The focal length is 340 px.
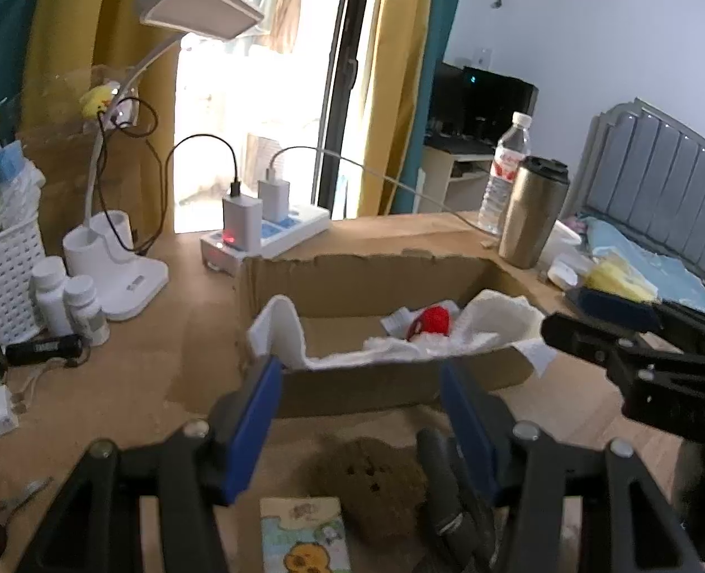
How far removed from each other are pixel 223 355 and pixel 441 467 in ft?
0.654

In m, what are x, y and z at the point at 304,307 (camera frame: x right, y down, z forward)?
(-0.046, 0.020, 0.323)

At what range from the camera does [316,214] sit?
0.489m

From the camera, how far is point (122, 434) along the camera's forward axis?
0.192 m

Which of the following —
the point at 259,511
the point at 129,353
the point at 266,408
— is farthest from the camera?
the point at 129,353

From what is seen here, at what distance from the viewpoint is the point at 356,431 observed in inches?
9.48

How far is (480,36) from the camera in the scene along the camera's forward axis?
164.2cm

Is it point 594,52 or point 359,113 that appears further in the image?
point 594,52

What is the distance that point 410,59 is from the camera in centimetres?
92.8

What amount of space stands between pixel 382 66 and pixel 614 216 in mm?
1834

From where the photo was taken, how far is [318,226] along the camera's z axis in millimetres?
492

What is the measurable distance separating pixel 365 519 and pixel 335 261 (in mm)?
213

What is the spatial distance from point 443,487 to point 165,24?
339mm

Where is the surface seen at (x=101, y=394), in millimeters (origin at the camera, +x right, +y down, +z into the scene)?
(-204, 89, 213)

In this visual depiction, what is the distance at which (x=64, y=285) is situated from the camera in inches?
8.73

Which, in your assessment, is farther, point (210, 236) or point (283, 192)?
point (283, 192)

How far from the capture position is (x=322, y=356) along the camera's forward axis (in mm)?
293

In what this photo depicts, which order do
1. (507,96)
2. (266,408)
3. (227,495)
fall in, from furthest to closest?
(507,96)
(266,408)
(227,495)

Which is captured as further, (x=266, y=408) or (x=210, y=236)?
(x=210, y=236)

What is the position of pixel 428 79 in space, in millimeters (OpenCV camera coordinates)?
(266, -729, 1026)

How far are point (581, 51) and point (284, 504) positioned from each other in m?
2.474

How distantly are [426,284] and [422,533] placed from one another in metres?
0.237

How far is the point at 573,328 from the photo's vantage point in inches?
5.63
